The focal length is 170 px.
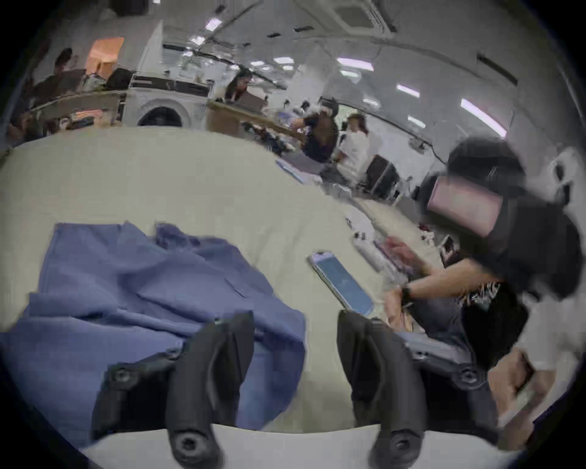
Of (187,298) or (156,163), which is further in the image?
(156,163)

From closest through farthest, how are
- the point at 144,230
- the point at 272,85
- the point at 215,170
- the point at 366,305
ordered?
1. the point at 144,230
2. the point at 366,305
3. the point at 215,170
4. the point at 272,85

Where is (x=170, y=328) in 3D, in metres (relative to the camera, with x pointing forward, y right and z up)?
(0.121, -0.115, -0.088)

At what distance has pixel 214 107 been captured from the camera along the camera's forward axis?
0.932m

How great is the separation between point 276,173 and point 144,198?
0.497 metres

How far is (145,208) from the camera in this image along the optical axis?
211 mm

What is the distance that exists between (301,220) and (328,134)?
1271mm

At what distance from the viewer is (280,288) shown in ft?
0.766

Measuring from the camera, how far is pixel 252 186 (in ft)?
1.485

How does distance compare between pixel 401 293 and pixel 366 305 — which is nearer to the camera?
pixel 366 305

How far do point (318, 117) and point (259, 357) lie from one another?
1622mm

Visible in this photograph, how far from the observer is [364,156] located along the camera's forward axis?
5.354ft

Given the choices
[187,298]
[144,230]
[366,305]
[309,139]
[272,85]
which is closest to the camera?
[187,298]

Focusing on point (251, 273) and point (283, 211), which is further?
point (283, 211)

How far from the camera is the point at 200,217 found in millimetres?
261

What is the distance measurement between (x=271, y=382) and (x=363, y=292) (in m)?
0.238

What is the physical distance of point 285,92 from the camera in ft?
16.357

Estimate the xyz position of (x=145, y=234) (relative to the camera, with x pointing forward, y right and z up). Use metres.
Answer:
(0.180, -0.199, 0.000)

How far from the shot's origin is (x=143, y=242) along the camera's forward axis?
0.167 meters

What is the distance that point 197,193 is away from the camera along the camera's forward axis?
1.009 feet

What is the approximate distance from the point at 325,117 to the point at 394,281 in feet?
4.657

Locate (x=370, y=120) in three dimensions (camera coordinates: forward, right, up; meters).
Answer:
(5.460, 3.037, 4.519)

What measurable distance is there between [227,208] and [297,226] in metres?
0.158
